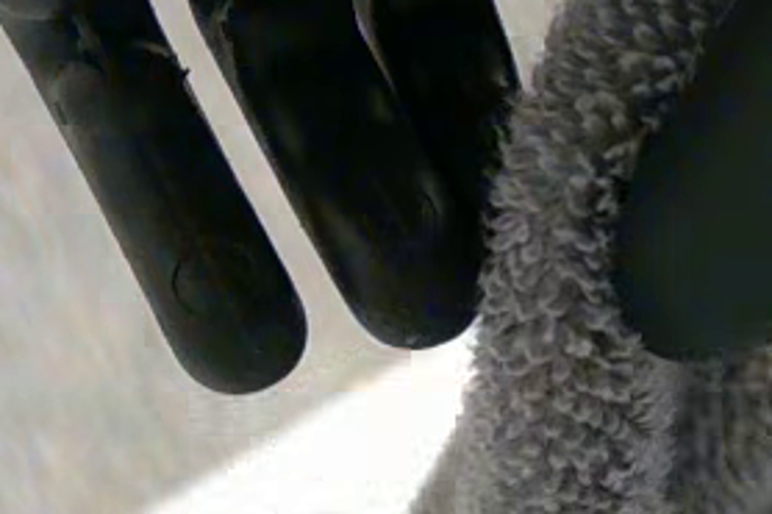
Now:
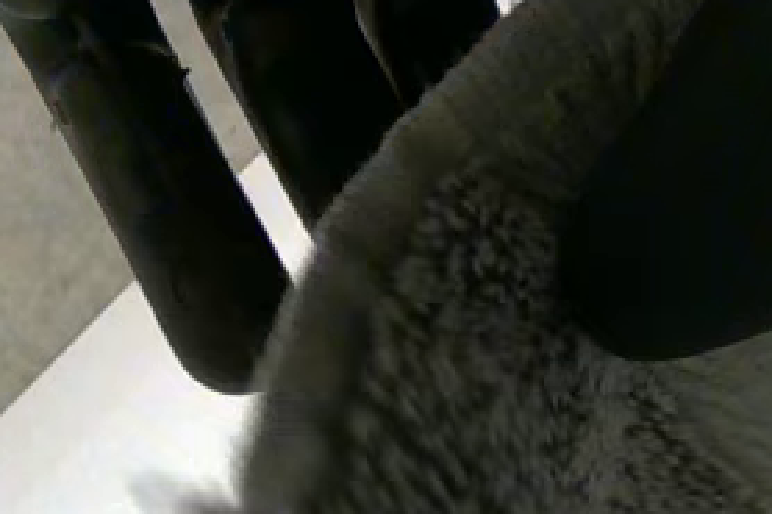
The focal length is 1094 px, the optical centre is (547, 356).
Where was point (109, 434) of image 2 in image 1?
out of view
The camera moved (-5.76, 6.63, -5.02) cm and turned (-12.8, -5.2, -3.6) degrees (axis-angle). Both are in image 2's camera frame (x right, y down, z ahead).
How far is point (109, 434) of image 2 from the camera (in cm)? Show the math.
In image 1: out of view, so can't triangulate
Depth ≈ 53.9 cm
